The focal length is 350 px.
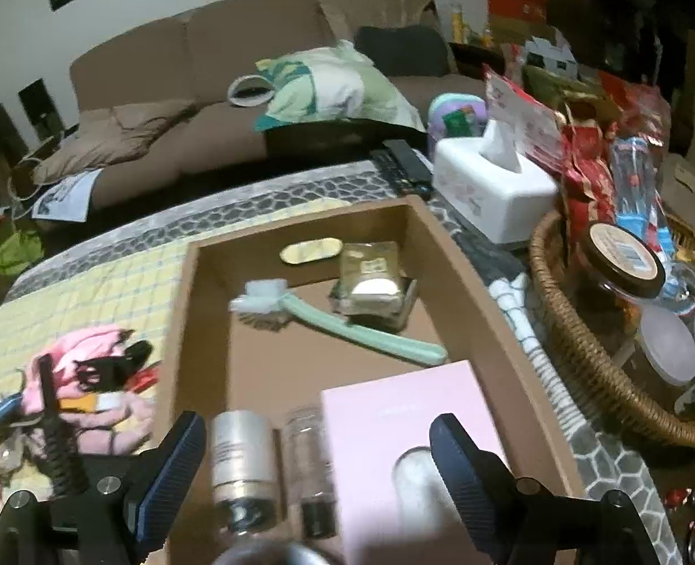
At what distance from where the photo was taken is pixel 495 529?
2.31 inches

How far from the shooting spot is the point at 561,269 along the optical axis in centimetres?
35.9

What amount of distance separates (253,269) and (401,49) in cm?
131.2

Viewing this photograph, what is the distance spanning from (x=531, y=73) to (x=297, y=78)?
0.686m

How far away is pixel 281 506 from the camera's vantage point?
215 mm

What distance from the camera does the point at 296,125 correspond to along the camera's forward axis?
926 millimetres

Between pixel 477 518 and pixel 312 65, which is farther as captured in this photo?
pixel 312 65

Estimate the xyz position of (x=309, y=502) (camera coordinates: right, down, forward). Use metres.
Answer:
(-0.024, 0.149, 0.201)

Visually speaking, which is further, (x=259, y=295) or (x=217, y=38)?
(x=217, y=38)

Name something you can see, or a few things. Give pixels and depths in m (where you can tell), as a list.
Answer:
- pink box [416, 441]: 0.208 m
- green-handled brush [360, 329]: 0.314 m
- gold carton [374, 278]: 0.301 m
- small clear bottle [309, 464]
- silver-capped bottle [242, 458]: 0.201 m

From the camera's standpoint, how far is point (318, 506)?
198 mm

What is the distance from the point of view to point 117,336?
33.8 centimetres

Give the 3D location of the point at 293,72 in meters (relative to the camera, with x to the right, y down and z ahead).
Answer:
(-0.150, -0.655, 0.926)

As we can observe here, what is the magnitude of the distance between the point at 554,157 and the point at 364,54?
3.706 ft

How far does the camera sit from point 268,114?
860mm

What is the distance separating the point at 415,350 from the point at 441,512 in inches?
5.80

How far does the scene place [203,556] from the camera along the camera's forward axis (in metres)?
0.152

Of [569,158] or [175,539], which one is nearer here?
[175,539]
